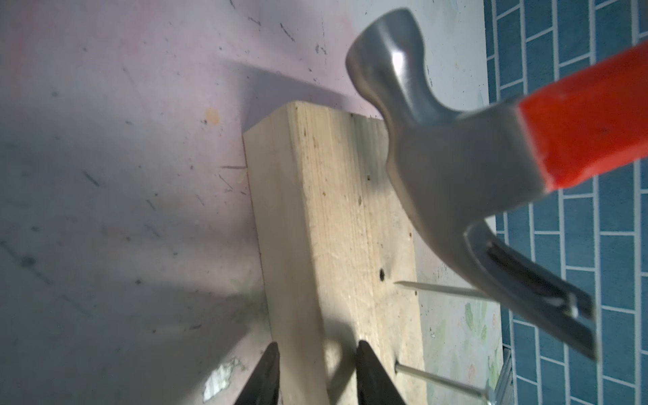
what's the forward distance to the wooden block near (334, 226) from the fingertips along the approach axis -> That'd be 0.017 metres.
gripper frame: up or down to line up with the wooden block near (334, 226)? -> Shift up.
